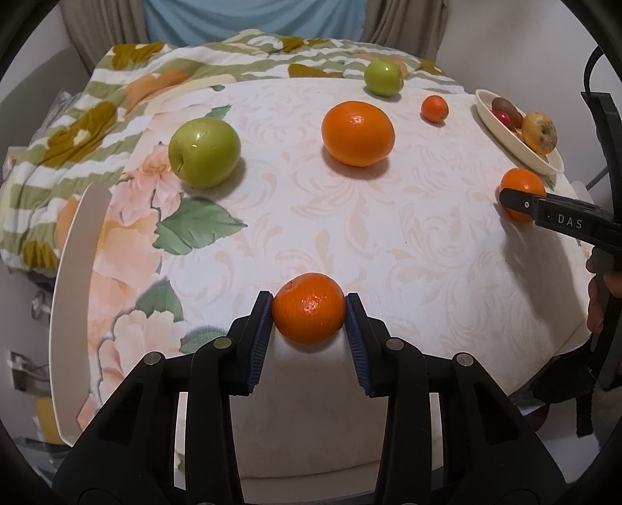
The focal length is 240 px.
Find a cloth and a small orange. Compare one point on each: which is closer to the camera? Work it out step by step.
Cloth: pixel (150, 70), depth ~ 54.5 cm
Small orange: pixel (310, 305), depth ~ 10.1 cm
Comparison: 10.1 < 54.5
Closer to the camera: small orange
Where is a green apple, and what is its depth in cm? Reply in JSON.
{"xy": [206, 148], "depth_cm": 14.0}
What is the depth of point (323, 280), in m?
0.11
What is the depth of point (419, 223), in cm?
16.7
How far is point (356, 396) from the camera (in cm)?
10.9
